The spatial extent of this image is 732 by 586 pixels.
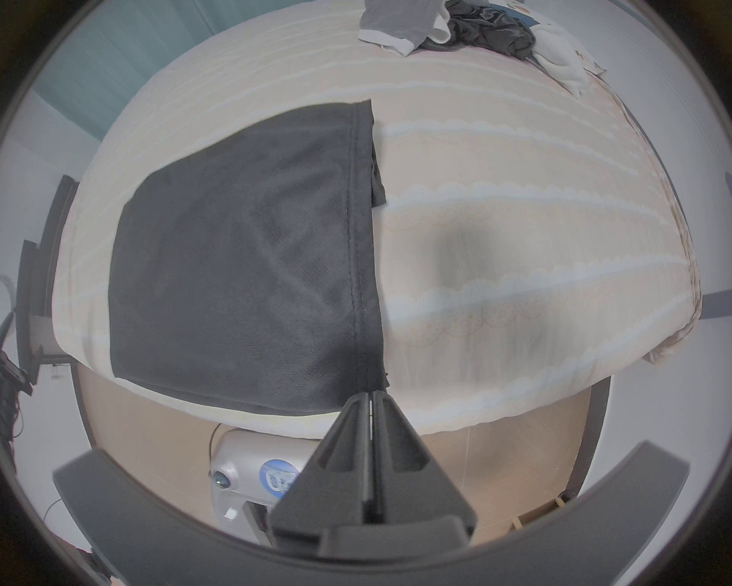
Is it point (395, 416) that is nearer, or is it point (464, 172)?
point (395, 416)

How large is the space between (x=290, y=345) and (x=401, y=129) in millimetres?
193

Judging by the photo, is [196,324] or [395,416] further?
[196,324]

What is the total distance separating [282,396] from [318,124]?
18.5cm

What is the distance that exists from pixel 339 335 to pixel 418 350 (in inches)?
2.04

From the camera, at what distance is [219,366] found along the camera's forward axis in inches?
4.10

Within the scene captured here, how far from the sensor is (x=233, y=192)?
11.4 centimetres

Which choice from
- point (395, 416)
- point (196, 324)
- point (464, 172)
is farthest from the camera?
point (464, 172)

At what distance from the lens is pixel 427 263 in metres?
0.127

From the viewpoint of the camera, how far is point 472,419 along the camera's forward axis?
12.1cm

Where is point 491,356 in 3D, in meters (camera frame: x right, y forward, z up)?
(0.086, 0.117, -0.043)

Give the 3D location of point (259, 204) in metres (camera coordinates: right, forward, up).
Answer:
(-0.068, 0.111, 0.057)

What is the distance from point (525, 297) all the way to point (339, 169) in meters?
0.157

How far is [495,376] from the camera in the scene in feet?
0.381

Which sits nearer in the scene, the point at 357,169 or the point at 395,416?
the point at 395,416

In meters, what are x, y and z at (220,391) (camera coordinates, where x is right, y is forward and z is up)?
(-0.096, 0.103, -0.064)

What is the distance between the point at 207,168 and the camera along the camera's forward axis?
11.7 centimetres

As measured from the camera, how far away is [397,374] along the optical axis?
0.121 meters

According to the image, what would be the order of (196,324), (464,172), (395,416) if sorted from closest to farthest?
(395,416) < (196,324) < (464,172)

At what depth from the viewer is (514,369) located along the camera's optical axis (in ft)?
0.379

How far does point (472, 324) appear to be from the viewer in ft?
0.395

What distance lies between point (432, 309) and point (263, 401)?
120mm

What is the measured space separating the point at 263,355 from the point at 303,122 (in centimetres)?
16.6
